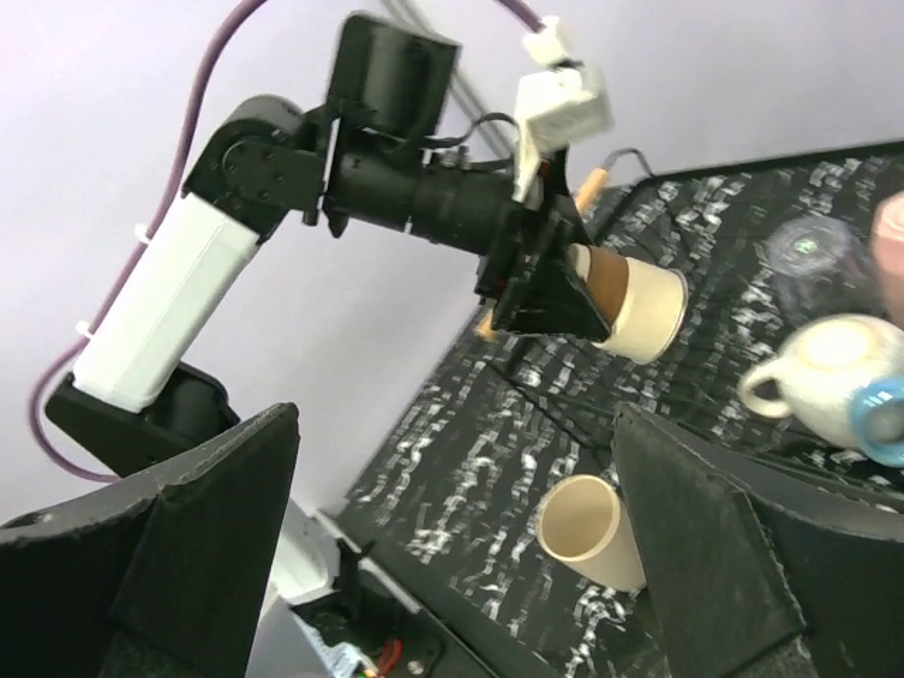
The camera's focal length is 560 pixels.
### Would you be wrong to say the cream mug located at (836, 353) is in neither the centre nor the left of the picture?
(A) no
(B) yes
(A) no

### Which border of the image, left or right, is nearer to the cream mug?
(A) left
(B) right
(B) right

